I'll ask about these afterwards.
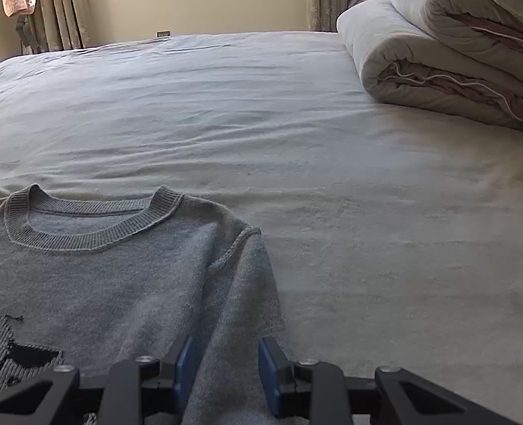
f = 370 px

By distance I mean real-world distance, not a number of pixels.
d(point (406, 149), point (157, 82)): 51.7 cm
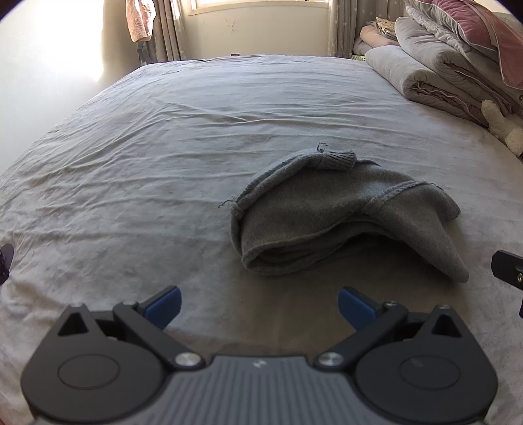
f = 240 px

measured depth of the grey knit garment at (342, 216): 19.1 cm
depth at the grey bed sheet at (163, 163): 37.4 cm
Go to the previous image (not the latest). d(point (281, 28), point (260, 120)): 194.4 cm
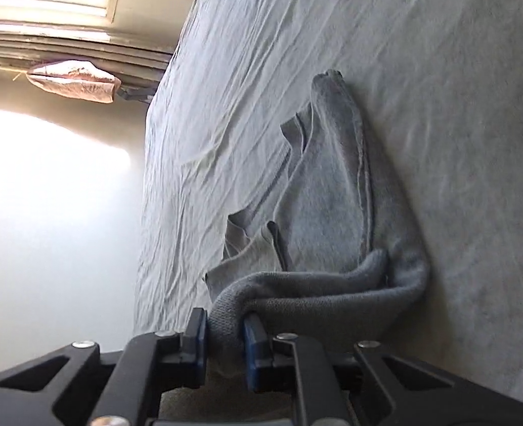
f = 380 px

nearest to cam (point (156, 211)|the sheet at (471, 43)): the sheet at (471, 43)
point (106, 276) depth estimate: 191.3 cm
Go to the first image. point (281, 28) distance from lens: 216.5 cm
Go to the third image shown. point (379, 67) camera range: 27.9 cm
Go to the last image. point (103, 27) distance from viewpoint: 235.4 cm
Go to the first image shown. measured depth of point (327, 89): 65.8 cm
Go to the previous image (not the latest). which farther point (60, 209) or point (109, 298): point (60, 209)
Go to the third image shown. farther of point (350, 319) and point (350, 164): point (350, 164)
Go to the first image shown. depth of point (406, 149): 45.2 cm
